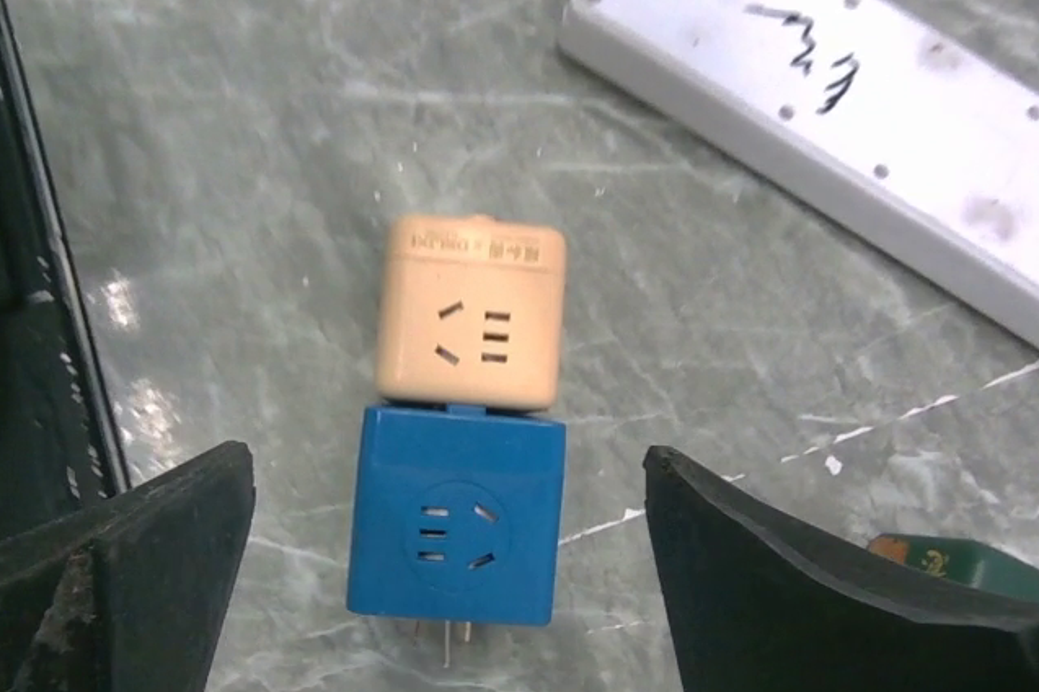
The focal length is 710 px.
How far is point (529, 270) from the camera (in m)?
0.217
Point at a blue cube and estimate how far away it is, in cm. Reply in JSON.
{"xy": [462, 465], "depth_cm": 20.2}
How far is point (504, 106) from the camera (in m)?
0.292
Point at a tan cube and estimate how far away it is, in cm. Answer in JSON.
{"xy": [477, 268], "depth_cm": 21.6}
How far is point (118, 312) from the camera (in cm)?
26.5
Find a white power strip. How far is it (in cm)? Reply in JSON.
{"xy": [894, 131], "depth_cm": 26.8}
